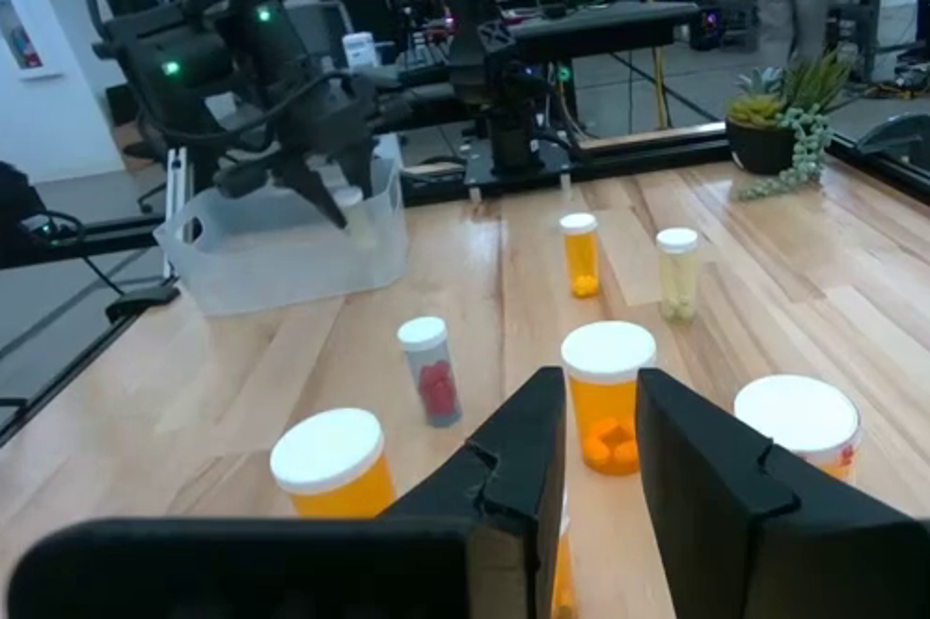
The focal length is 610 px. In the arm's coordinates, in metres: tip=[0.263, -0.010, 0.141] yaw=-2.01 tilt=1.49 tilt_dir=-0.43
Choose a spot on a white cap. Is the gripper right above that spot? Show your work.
White cap: at (327, 450)
Going straight down, the gripper lands: below the picture
Offset right in the picture ≈ -0.113 m
Offset up in the picture ≈ 0.105 m
Picture right, in the arm's axes = (cos(yaw), sin(yaw)) = (cos(-2.01), sin(-2.01)) = (-0.425, -0.905)
Picture up, in the arm's axes = (-sin(yaw), cos(yaw)) = (0.905, -0.425)
Move = offset right × picture right + offset up × picture up = -0.113 × (-0.425, -0.905) + 0.105 × (0.905, -0.425) = (0.143, 0.058) m
New position = tip + move = (0.263, -0.010) + (0.143, 0.058) = (0.406, 0.048) m
Distance to move = √(0.143² + 0.058²) = 0.154 m
Lined up (within 0.02 m)? 0.154 ≥ 0.02, so no
